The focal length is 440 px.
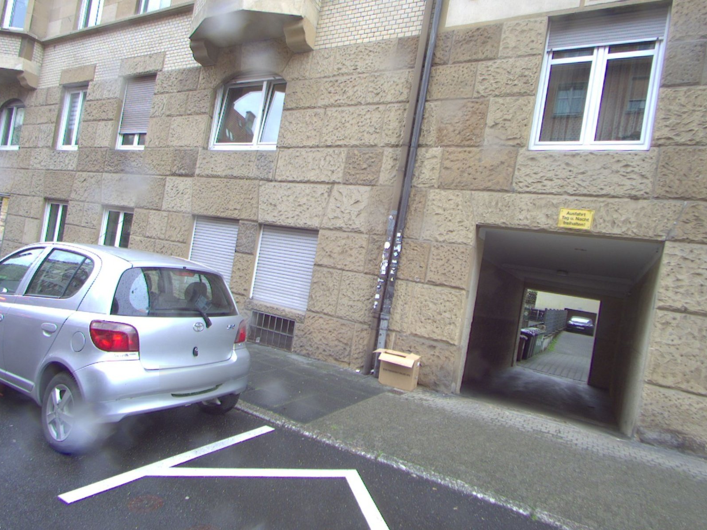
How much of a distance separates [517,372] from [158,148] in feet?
38.0

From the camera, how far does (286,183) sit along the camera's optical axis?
802cm

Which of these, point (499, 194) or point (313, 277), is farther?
point (313, 277)

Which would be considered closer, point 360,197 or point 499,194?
point 499,194

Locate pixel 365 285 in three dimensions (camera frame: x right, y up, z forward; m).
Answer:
(0.19, -0.32, 6.98)

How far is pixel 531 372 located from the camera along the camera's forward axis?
14.0 meters

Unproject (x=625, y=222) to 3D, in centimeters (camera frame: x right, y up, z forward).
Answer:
(329, 49, 539)

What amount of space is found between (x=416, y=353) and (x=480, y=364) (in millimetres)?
4497

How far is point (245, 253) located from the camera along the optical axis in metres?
8.32

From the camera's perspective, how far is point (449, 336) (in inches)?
246

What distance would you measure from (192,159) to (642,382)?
8.78m

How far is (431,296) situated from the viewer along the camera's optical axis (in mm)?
6439

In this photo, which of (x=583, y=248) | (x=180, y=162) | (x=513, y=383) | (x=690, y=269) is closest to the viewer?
(x=690, y=269)

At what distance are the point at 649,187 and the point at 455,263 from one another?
8.04ft

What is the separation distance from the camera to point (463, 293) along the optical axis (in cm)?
626

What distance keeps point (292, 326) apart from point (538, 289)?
968cm

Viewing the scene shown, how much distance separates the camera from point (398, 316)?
6.66 metres

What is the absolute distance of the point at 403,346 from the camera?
6.57 m

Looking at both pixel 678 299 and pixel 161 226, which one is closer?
pixel 678 299

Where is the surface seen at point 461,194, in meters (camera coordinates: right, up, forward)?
(1.56, 0.98, 6.40)

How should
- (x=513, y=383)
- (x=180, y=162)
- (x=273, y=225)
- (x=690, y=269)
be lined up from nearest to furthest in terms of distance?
(x=690, y=269)
(x=273, y=225)
(x=180, y=162)
(x=513, y=383)

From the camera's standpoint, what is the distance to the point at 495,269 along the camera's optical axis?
34.3ft

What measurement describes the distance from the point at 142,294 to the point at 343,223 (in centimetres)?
415
